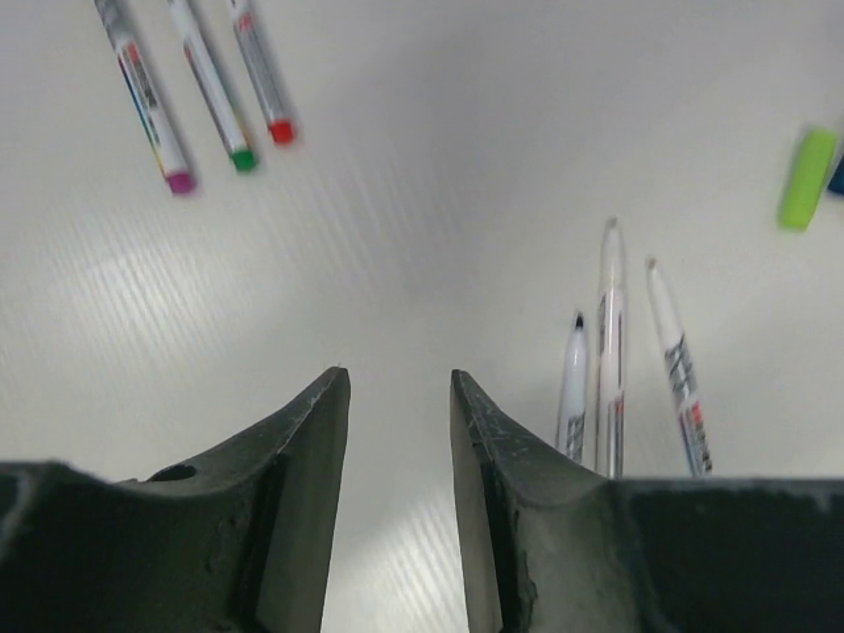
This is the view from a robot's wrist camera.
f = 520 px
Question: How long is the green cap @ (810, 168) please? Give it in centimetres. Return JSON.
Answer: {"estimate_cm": 4.4}

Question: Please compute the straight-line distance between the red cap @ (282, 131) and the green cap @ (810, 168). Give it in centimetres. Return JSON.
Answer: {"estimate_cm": 22.7}

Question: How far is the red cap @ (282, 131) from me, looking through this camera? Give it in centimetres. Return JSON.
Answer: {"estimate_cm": 22.1}

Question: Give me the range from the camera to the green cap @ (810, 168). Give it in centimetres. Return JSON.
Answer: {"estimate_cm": 21.9}

